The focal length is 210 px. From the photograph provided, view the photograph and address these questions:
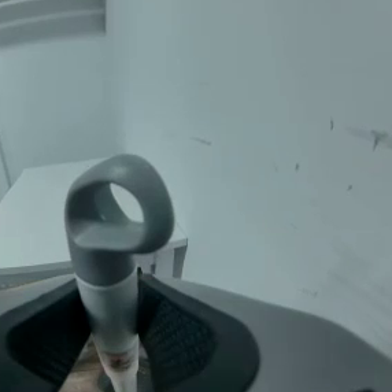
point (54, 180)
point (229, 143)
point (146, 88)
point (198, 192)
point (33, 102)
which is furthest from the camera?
point (33, 102)

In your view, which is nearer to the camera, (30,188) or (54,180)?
(30,188)

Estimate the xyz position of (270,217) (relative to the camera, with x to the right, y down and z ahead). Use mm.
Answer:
(99, 28, 290)

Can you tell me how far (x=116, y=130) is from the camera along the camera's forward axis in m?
1.296

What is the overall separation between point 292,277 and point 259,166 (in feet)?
0.480

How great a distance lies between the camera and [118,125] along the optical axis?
120.4cm

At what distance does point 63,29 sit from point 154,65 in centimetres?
118.5

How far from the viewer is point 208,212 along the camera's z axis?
0.431 m

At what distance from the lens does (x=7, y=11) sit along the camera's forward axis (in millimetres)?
693

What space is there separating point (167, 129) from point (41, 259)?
462 mm

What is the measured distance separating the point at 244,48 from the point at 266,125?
0.108 metres

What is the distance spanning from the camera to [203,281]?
1.624 feet

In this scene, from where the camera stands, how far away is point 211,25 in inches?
11.28

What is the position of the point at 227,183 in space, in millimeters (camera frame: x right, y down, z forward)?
(52, -21, 363)

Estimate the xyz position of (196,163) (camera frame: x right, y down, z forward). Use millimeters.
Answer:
(3, -66, 441)

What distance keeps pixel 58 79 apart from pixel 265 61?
4.944 feet

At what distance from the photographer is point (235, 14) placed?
0.791 ft

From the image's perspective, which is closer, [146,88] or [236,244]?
[236,244]

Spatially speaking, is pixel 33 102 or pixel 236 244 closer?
pixel 236 244

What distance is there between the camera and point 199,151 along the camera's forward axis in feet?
1.379

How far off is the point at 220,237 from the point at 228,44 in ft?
1.064

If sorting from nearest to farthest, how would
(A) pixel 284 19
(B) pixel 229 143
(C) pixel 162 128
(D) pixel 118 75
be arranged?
(A) pixel 284 19 < (B) pixel 229 143 < (C) pixel 162 128 < (D) pixel 118 75

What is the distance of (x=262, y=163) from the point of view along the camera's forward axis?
0.286m
